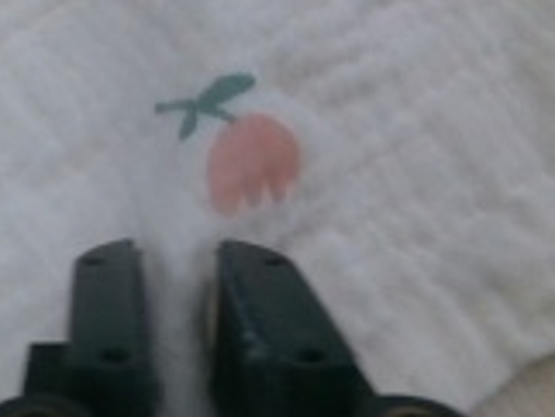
The distance from the camera to pixel (518, 404) exceeds that to pixel (163, 398) by 1 inch.
Comparing how far pixel (473, 46) and pixel (108, 246) are from the camera, the nearer is pixel (108, 246).
Pixel (12, 349) is at a depth of 4 inches.
In this image, the depth of pixel (60, 377) is roughly 3 inches.
The range from the camera to pixel (270, 329) is 3 inches.
A string stretched from pixel (60, 377) to pixel (518, 404) would measure 3 inches.
